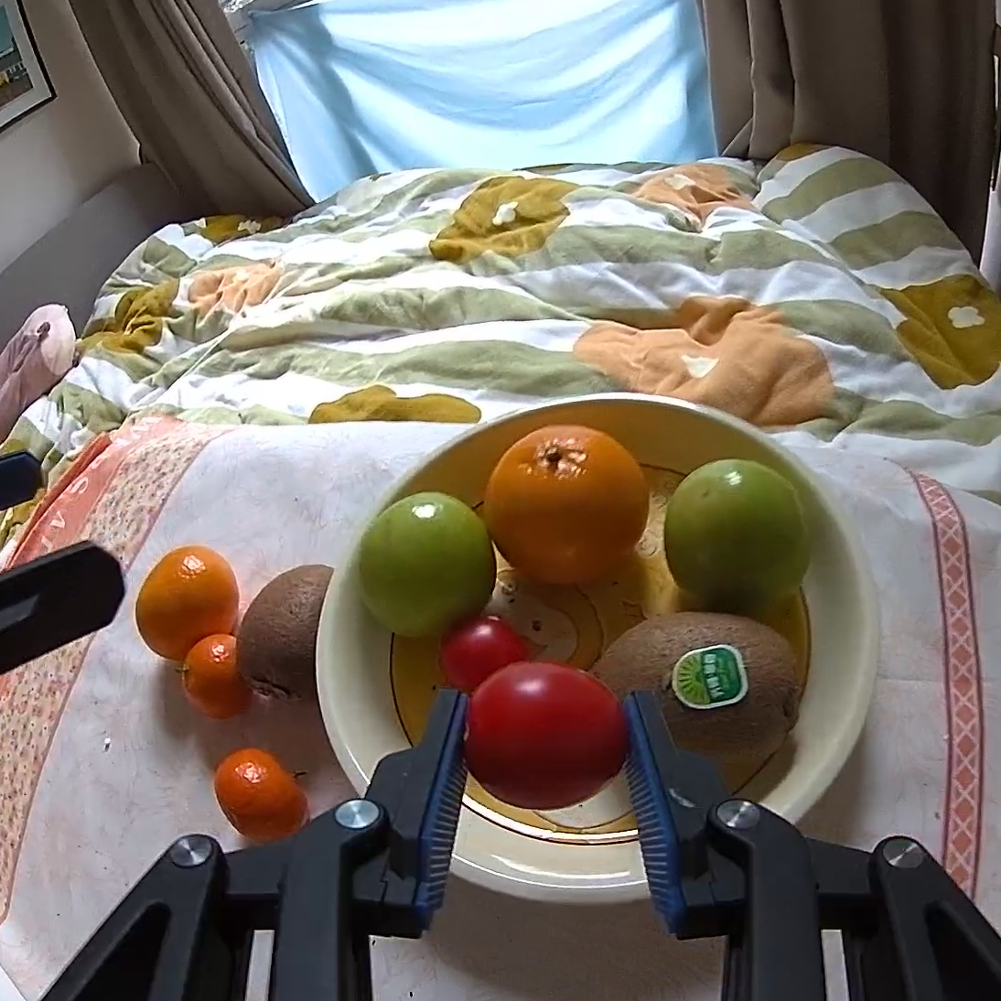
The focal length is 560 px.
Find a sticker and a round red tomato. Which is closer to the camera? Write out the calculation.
Sticker: at (712, 676), depth ≈ 15.1 cm
Round red tomato: at (543, 730), depth ≈ 10.3 cm
Depths: 10.3 < 15.1
Closer: round red tomato
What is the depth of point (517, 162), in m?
1.135
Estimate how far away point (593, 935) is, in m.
0.154
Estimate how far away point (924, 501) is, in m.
0.214
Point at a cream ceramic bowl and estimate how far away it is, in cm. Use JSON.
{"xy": [519, 858], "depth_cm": 15.2}
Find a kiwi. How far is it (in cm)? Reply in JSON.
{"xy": [748, 730], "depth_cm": 14.7}
